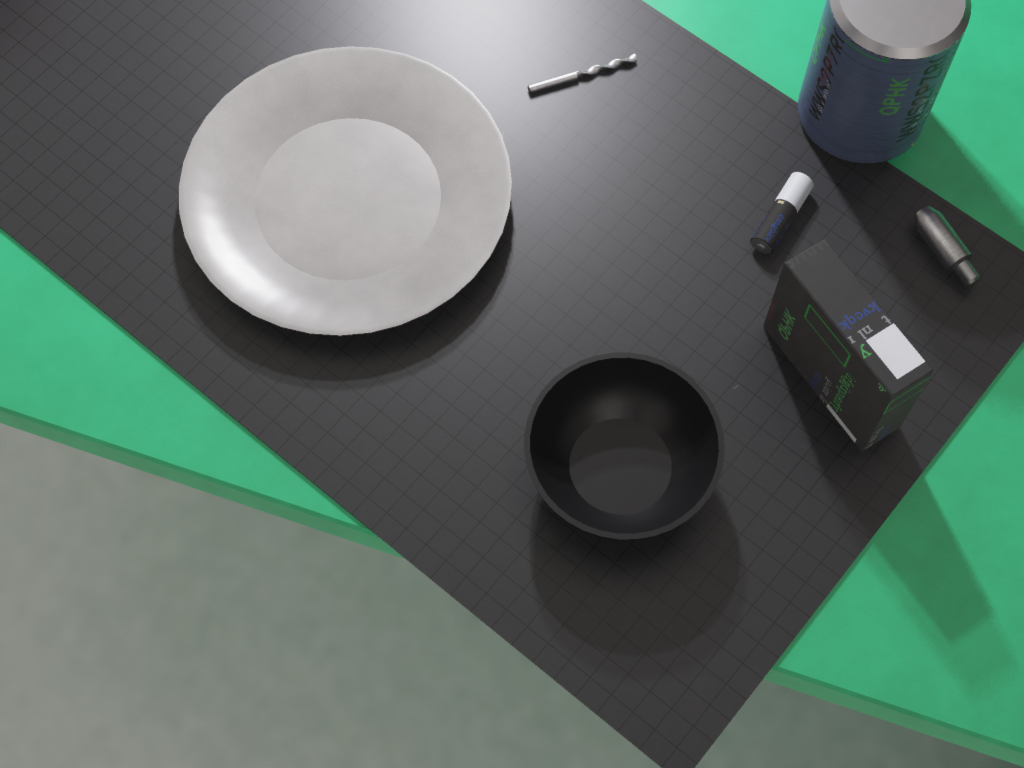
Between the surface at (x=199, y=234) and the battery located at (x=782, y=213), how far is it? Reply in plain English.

Between the battery located at (x=782, y=213) and the surface at (x=199, y=234), the distance is 12.8 inches.

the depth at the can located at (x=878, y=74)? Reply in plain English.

From where the picture was taken, the can located at (x=878, y=74) is about 32.0 inches away.

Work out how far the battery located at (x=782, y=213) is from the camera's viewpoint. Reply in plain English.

The z-distance from the camera to the battery located at (x=782, y=213) is 34.2 inches.

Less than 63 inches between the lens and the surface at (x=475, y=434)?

yes

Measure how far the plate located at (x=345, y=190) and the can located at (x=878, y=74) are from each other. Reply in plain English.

The distance of the plate located at (x=345, y=190) from the can located at (x=878, y=74) is about 11.8 inches.

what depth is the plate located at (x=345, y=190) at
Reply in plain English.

The plate located at (x=345, y=190) appears at a camera distance of 34.9 inches.

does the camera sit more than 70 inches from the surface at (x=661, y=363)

no

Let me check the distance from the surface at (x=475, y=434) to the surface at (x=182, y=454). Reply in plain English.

The vector from the surface at (x=475, y=434) to the surface at (x=182, y=454) has a length of 6.2 inches.

